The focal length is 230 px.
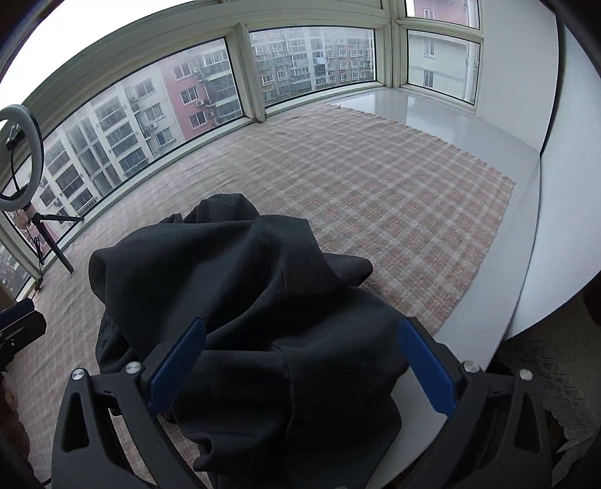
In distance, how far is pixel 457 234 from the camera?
0.952ft

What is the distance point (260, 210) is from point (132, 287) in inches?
9.85

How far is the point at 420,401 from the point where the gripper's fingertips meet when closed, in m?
0.173

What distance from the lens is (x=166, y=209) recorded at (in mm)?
412

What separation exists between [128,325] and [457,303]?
345 mm

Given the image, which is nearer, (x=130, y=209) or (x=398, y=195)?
(x=398, y=195)

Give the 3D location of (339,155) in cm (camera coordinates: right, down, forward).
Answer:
(8.3, -20.0, 44.6)

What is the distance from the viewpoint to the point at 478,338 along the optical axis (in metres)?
0.197

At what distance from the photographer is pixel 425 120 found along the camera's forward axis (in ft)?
1.848

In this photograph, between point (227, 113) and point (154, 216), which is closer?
point (154, 216)

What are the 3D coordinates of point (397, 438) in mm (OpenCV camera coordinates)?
(95, 182, 154)

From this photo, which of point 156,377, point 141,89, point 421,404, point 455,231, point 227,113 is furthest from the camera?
point 227,113

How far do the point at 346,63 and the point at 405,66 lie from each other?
12.83 inches

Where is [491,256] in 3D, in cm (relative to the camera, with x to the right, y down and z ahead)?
(29.0, 0.7, 25.8)

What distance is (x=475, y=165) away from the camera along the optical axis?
40.0cm

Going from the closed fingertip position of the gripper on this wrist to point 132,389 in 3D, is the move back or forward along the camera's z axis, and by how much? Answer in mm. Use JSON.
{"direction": "back", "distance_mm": 79}

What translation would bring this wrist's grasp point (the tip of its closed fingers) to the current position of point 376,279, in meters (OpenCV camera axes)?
(0.092, -0.003, 0.139)

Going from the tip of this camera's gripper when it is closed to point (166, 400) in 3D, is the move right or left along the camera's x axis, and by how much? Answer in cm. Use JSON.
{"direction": "left", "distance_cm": 5.1}

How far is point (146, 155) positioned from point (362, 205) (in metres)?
0.600

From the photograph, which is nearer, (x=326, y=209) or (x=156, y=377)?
(x=156, y=377)

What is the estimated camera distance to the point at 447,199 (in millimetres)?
338

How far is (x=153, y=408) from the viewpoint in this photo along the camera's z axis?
0.175 feet

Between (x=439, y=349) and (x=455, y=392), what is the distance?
0.90 inches

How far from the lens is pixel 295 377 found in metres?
0.126

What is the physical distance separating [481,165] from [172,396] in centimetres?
64.8

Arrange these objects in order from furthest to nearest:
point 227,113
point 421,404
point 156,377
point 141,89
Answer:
point 227,113 > point 141,89 > point 421,404 > point 156,377

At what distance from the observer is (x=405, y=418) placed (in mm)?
167
